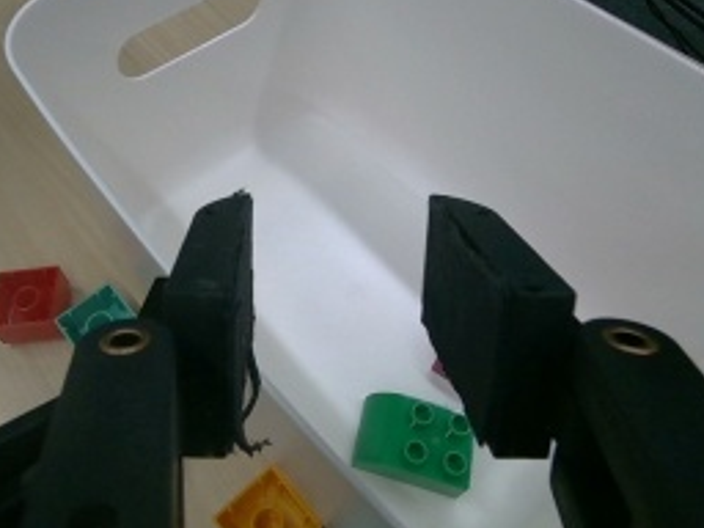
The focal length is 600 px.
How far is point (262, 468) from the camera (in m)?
0.266
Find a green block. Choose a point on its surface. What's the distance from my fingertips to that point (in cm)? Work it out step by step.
Where the fingertips would meet: pixel (334, 237), depth ≈ 11.2 cm
Green block: pixel (413, 441), depth ≈ 24.8 cm
Ahead = object depth - fingertip depth = 24.8 - 11.2 = 13.6 cm
Right of the fingertips ≈ 4.4 cm
Down from the fingertips ≈ 9.3 cm
Total distance = sqrt(ahead^2 + right^2 + down^2) = sqrt(13.6^2 + 4.4^2 + 9.3^2) = 17.1 cm
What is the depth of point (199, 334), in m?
0.073
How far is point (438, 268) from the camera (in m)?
0.093
